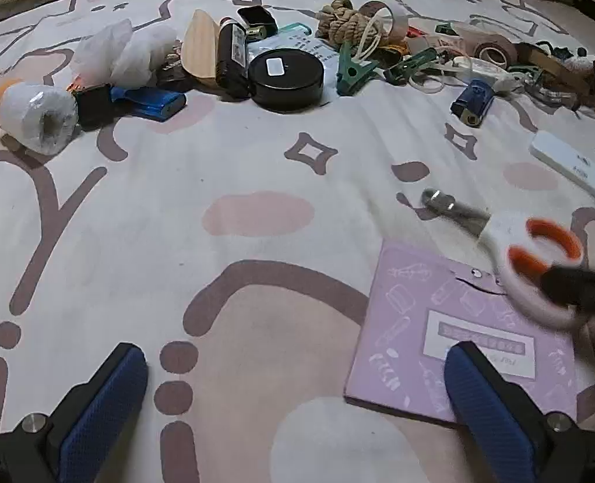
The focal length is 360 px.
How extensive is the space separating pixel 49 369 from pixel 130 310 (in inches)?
1.59

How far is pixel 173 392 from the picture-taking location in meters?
0.103

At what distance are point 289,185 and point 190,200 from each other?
46 mm

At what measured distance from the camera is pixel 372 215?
15.5 cm

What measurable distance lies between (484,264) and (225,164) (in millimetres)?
131

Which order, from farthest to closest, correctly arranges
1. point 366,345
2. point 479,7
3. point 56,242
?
point 479,7 → point 56,242 → point 366,345

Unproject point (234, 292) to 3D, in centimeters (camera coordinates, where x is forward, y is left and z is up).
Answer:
(12.8, 2.3, -1.8)

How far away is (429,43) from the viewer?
0.256 metres

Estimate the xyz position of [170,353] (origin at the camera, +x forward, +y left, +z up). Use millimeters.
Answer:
(112, 43, -38)

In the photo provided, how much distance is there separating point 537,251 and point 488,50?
238 mm

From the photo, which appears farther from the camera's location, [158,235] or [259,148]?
[259,148]

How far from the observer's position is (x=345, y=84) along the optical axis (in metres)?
0.221

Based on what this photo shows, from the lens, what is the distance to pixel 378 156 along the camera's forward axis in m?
0.182

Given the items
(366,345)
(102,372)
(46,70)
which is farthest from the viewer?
(46,70)

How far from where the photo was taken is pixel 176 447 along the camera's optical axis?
91 mm

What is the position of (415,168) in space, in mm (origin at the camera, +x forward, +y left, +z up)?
(177, -61, 38)

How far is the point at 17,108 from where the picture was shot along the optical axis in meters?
0.165

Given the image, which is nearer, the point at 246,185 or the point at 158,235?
the point at 158,235

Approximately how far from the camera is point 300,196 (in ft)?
0.529

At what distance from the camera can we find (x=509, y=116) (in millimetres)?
233

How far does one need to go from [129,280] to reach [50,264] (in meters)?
0.044

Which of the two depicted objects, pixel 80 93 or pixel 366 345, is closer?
pixel 366 345

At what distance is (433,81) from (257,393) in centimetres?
26.0
